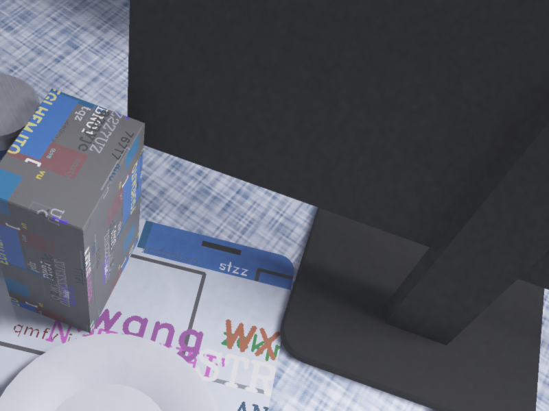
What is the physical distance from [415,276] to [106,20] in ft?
1.382

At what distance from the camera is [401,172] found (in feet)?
1.537

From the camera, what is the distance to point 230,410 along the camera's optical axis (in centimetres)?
53.0

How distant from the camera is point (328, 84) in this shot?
42.3 centimetres

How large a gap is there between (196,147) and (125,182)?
65 mm

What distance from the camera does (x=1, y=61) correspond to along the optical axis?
0.669 m

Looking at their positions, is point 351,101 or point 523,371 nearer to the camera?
point 351,101

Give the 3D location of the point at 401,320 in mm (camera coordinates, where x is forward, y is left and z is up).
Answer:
(573, -105, -95)

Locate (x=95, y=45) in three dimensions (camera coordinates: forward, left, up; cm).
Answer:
(70.3, 18.1, 16.2)

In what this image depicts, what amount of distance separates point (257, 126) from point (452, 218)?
151 mm

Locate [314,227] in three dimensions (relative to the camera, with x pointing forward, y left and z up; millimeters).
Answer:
(623, -36, -19)

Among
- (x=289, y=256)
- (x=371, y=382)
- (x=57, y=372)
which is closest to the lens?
(x=57, y=372)

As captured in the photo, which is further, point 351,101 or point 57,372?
point 57,372

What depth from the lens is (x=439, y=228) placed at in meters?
0.505

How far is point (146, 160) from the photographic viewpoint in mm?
640

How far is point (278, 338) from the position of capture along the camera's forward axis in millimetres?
570

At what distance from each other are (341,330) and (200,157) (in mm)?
186

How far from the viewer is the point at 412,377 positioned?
56.3cm

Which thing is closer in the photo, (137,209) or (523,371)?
(137,209)

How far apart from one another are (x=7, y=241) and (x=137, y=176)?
99 millimetres

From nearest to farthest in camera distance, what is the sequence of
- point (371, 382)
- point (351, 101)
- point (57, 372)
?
point (351, 101) < point (57, 372) < point (371, 382)

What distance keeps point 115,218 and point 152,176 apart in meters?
0.155

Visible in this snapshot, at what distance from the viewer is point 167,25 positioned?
0.423m
